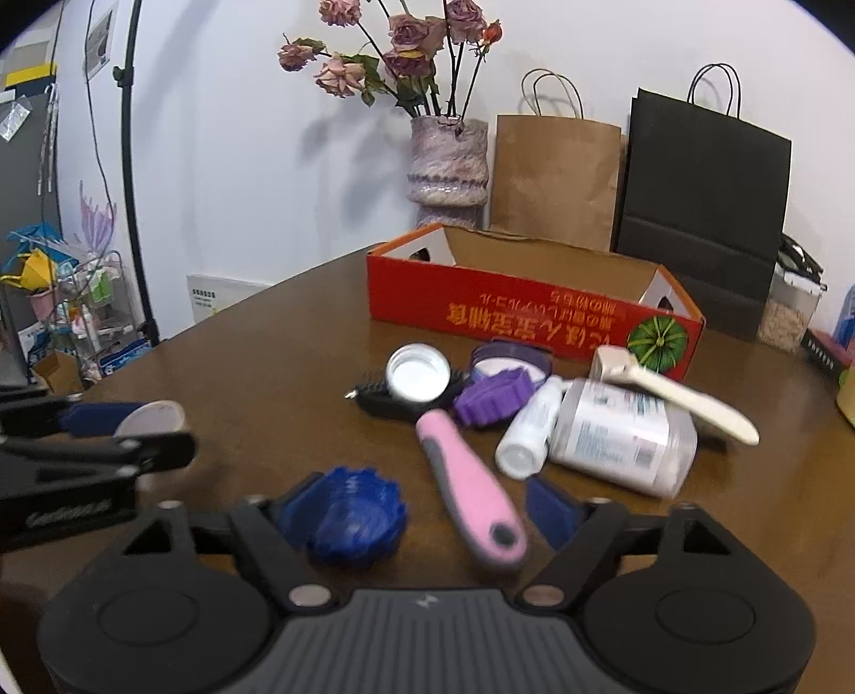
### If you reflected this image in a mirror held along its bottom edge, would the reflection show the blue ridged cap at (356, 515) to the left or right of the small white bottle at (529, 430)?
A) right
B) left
B)

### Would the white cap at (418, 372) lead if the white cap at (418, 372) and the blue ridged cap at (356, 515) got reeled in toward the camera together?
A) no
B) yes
A)

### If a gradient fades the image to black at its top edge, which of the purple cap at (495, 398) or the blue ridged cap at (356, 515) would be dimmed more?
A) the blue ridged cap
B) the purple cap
B)

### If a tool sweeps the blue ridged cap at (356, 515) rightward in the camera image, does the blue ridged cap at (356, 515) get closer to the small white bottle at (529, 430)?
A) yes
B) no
A)

